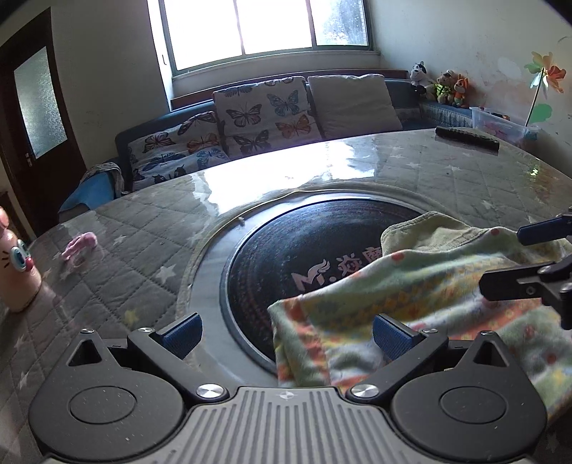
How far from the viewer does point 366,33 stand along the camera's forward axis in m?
2.074

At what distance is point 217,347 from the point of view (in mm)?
183

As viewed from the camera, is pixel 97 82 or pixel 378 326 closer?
pixel 378 326

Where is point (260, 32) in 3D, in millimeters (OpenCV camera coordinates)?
(-275, -2111, 1918)

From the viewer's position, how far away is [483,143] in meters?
0.449

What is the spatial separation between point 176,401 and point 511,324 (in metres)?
0.187

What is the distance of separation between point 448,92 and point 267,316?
216.8 cm

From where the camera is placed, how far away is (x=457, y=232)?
0.207m

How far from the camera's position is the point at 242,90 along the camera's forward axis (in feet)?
4.721

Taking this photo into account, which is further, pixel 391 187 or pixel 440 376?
pixel 391 187

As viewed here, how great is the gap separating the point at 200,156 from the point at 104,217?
1.157 metres

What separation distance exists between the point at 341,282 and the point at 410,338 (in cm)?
8.8

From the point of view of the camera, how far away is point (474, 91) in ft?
4.331

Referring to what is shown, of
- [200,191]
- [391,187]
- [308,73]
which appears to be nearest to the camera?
[391,187]

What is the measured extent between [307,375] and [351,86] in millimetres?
1895

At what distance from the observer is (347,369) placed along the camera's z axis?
0.141 meters

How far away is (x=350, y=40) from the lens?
2.133 meters

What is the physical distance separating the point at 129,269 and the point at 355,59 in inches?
114.40

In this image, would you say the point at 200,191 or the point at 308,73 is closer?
the point at 200,191

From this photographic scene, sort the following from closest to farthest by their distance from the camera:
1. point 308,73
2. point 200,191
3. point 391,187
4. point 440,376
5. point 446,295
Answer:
point 440,376
point 446,295
point 391,187
point 200,191
point 308,73

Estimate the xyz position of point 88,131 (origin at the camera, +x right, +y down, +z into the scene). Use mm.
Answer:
(-1461, -869, 1381)

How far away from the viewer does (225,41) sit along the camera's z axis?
188.9 cm

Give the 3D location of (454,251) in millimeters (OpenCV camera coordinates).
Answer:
(135, 1, 186)
